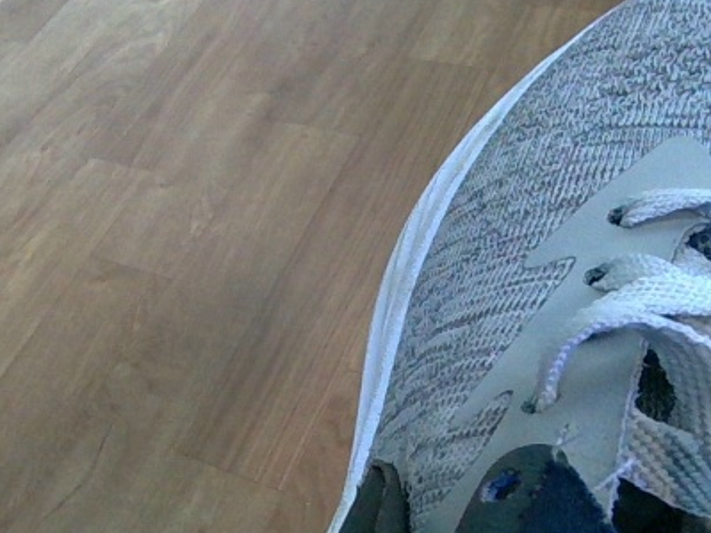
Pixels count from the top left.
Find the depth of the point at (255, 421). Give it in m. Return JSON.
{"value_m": 0.63}
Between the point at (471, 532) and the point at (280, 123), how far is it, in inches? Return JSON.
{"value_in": 32}
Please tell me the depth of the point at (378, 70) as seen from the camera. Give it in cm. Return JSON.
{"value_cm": 89}
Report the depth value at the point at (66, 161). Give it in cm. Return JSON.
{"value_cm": 88}
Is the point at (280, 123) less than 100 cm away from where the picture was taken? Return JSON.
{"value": true}
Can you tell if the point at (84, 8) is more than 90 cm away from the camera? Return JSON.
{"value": true}
